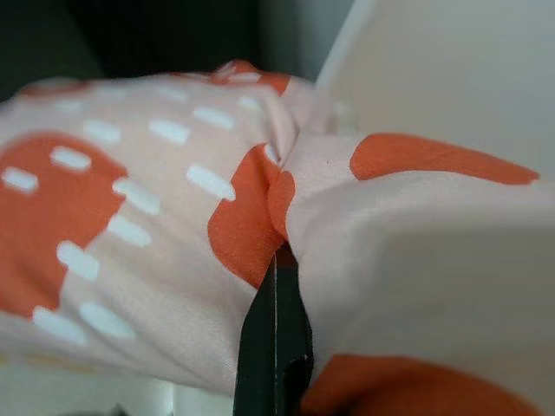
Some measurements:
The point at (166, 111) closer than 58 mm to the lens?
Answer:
nope
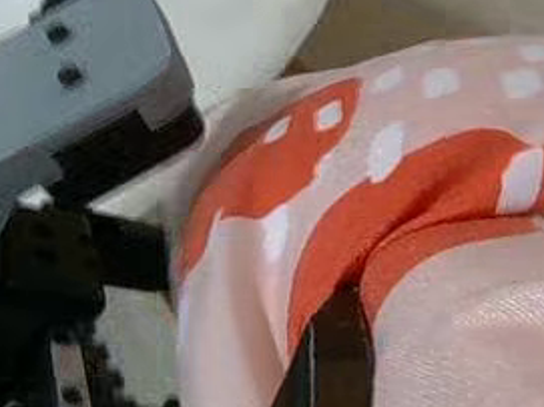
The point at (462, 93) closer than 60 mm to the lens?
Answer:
nope
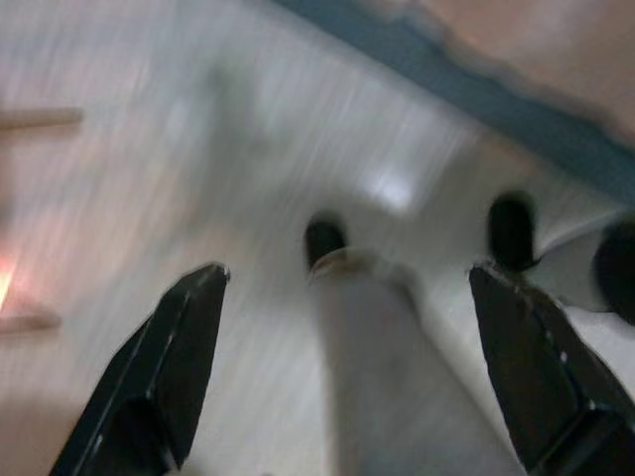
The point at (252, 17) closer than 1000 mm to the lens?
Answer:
yep
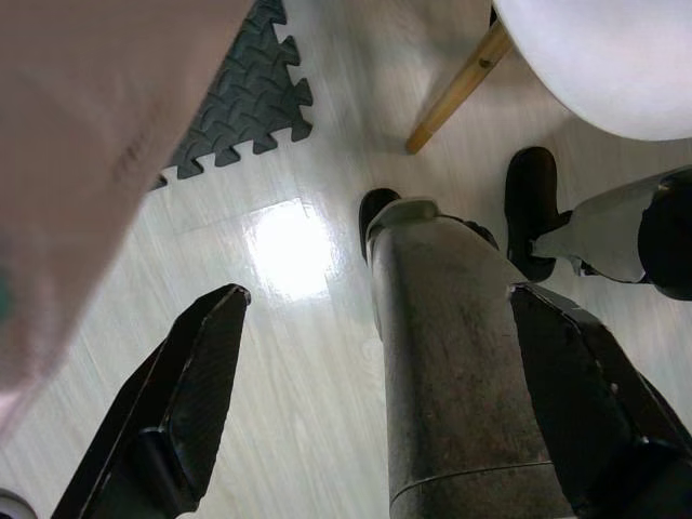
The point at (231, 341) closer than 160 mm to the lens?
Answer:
yep
